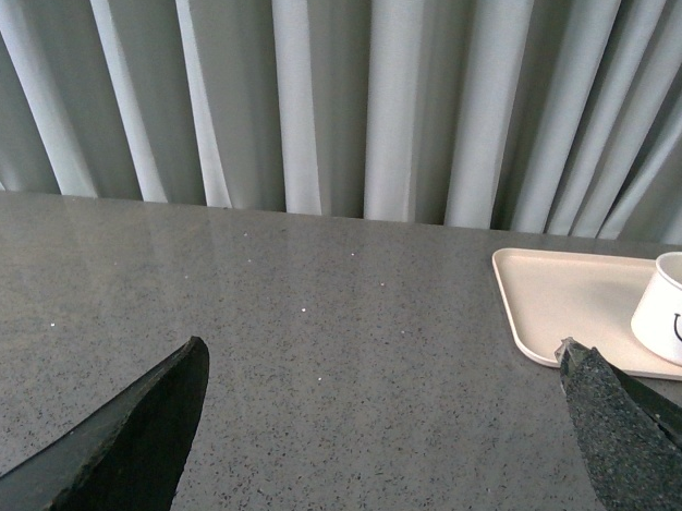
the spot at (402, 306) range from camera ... 50.1 cm.
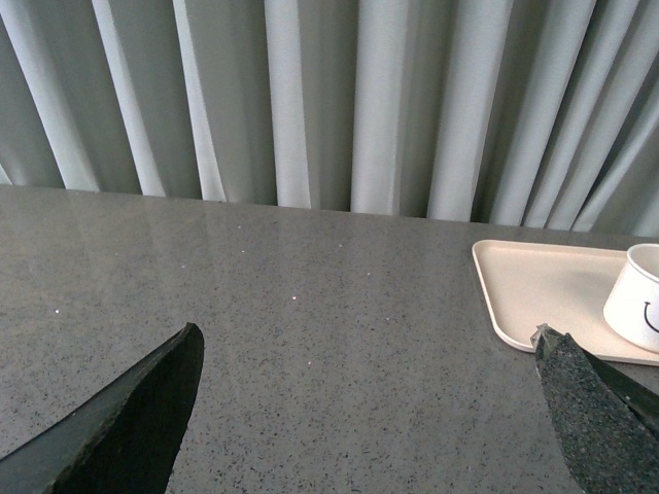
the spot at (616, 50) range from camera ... 49.8 cm.
